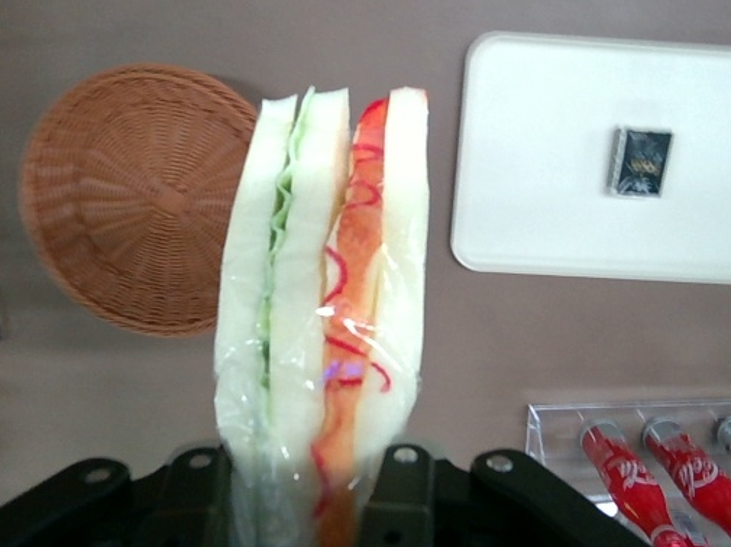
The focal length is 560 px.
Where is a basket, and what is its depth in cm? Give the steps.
Pixel: (132, 164)
Edges: (103, 319), (154, 64)
Apparent size = √((154 − 103)² + (319 − 64)²) = 260 px
True size ≈ 28.6 cm
Distance = focal length × true size / apparent size = 560 × 28.6 / 260 = 61.6 cm
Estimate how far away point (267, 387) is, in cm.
12.7
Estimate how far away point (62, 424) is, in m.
0.71
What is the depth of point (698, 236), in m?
0.66
